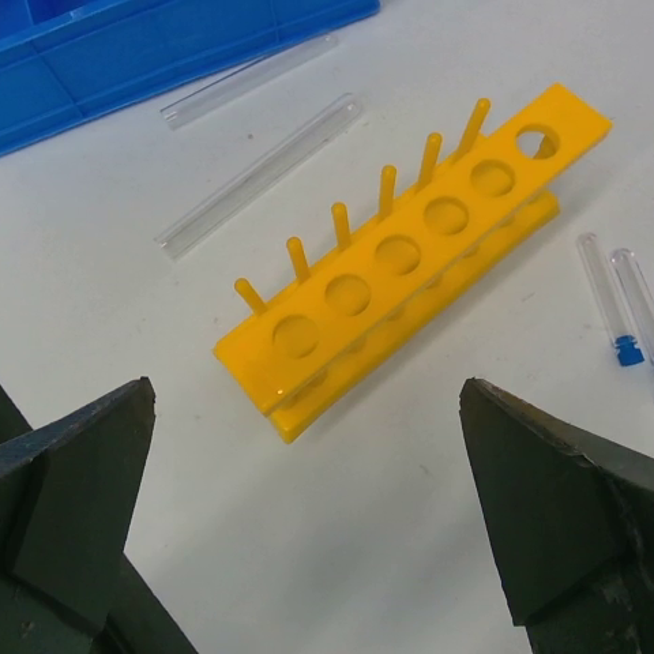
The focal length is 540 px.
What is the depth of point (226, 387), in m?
0.341
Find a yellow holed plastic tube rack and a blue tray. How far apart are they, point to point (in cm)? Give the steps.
Yellow holed plastic tube rack: at (311, 341), depth: about 25.3 cm
Blue tray: at (14, 71), depth: about 35.6 cm
Offset across the image: about 27.0 cm
Depth offset = 35.6 - 25.3 = 10.3 cm
Total distance = sqrt(offset across the image^2 + depth offset^2) = sqrt(27.0^2 + 10.3^2) = 28.9 cm
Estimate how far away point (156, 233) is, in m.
0.381
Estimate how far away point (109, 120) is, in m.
0.417
